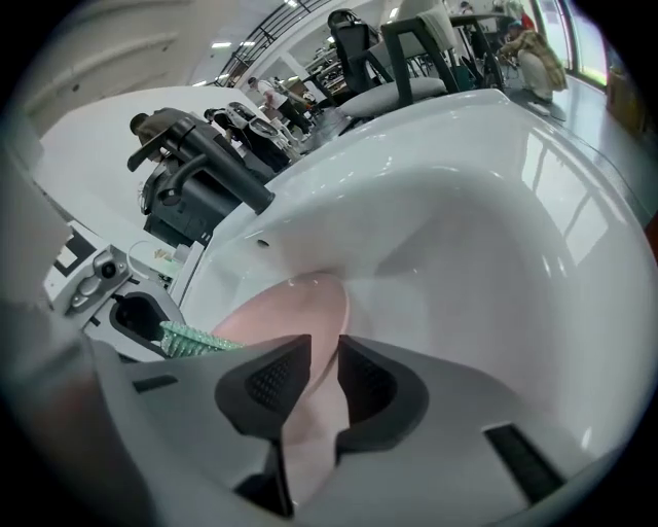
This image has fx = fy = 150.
the spot at (428, 316) distance to camera: 13.1 centimeters.
which farther the spot at (382, 319) or the spot at (433, 296): The spot at (382, 319).
Euclidean the spot at (371, 345)–the spot at (227, 253): 32.6 centimeters.
lens-to-spot at (371, 345) distance: 8.7 centimeters.
the spot at (430, 289) observed depth: 13.7 centimeters.
